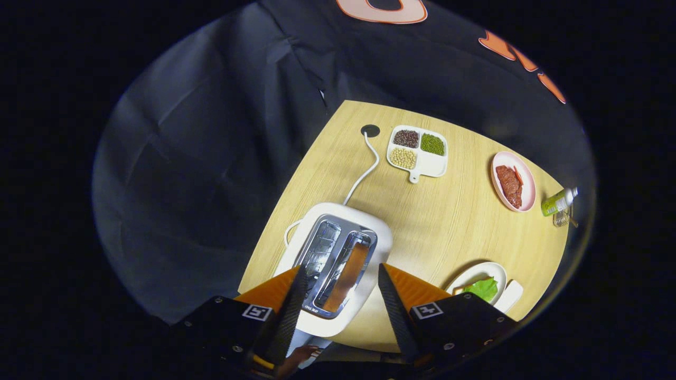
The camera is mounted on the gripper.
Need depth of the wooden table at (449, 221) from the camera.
It's roughly 33.2 centimetres from the lens.

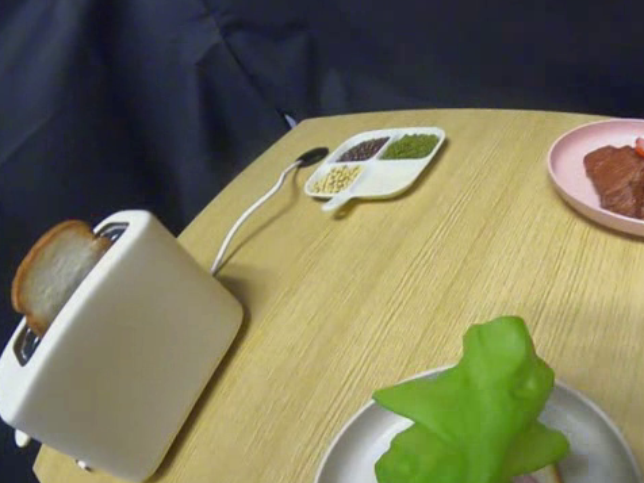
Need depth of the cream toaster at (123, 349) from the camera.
It's roughly 31.3 centimetres from the lens.

